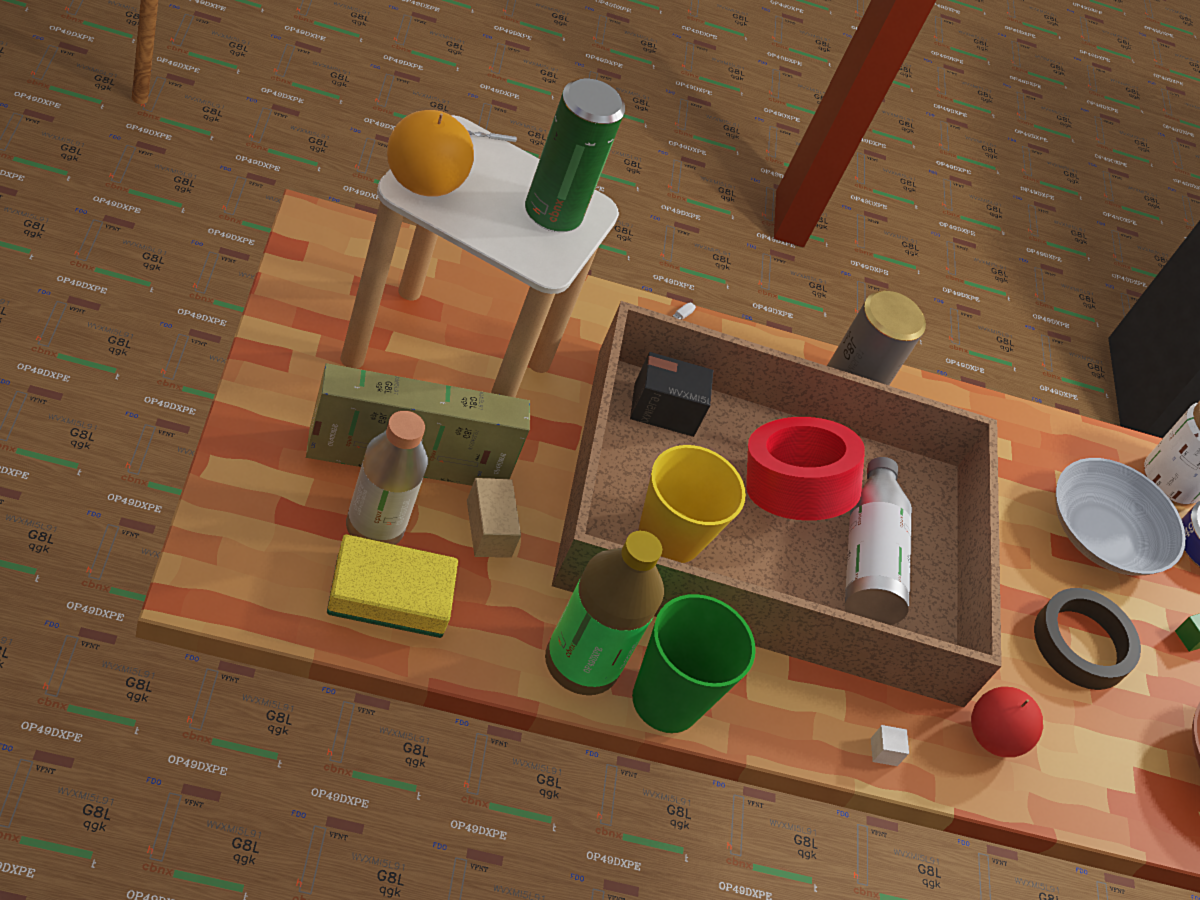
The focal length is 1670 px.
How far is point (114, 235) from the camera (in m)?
2.701
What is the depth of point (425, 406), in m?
1.452
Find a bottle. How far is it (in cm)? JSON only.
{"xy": [606, 616], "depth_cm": 133.9}
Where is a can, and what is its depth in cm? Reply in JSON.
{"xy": [574, 154], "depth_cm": 137.3}
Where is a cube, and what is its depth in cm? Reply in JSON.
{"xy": [889, 745], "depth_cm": 145.8}
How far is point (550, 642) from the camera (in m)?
1.431
